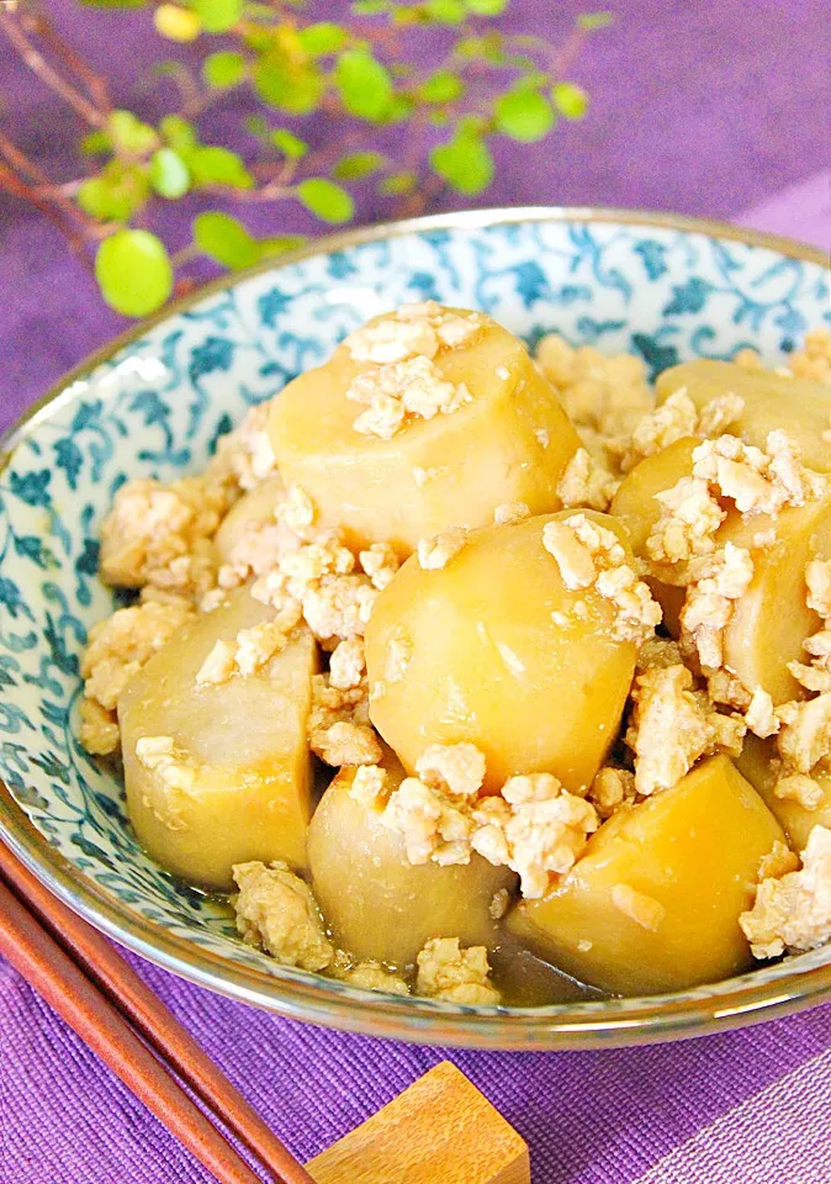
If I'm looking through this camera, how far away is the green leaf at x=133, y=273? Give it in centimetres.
35.0cm
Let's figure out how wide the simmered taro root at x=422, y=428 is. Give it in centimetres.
4.4cm
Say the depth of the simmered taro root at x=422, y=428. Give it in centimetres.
28.2cm
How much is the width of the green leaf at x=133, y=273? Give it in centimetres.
1.3cm
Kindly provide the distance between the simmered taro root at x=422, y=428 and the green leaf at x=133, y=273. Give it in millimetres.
92mm
